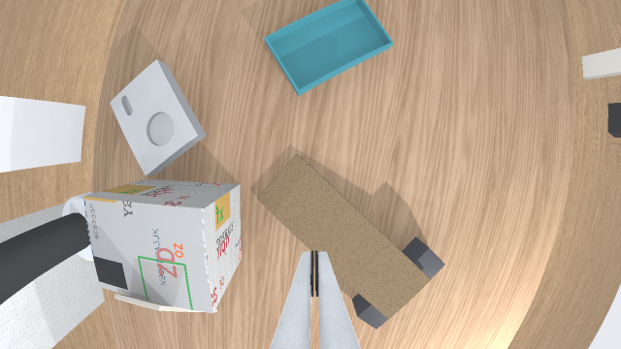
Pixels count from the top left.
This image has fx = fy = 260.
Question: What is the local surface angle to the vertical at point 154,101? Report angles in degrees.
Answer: Around 90°

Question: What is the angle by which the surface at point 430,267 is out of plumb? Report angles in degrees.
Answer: Around 90°

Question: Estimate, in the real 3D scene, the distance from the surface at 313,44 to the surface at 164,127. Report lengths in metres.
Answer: Around 0.177 m

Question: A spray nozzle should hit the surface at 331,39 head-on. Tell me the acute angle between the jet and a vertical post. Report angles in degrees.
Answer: Around 0°

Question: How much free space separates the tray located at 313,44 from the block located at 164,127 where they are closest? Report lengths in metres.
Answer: Around 0.103 m

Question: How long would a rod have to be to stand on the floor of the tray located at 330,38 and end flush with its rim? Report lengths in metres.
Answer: Around 0.015 m

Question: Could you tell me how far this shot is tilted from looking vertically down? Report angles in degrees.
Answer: Around 7°

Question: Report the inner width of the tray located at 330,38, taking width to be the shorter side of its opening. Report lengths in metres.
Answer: Around 0.063 m

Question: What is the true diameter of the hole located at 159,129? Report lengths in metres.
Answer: Around 0.035 m

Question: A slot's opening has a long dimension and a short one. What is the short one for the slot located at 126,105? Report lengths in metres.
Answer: Around 0.009 m

